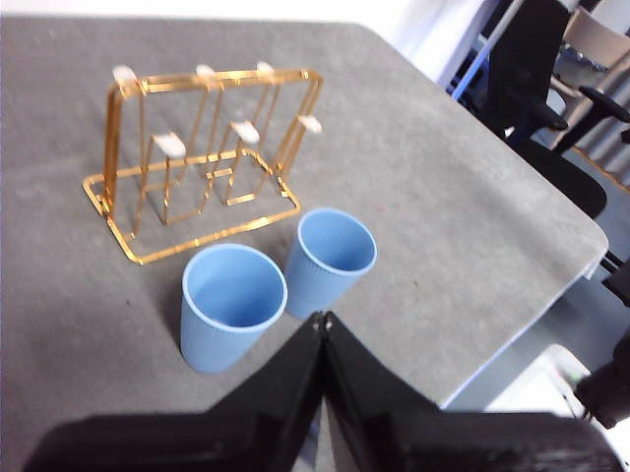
Please report the left/right offset of the blue cup at pixel x=234, y=287 from the gripper. (in cm) Leave out the unit. Positive means right. -> -8.1
How far forward is the blue cup at pixel x=234, y=287, measured from the fingertips along where the gripper points, in cm? Leave out the unit. -> 25.5
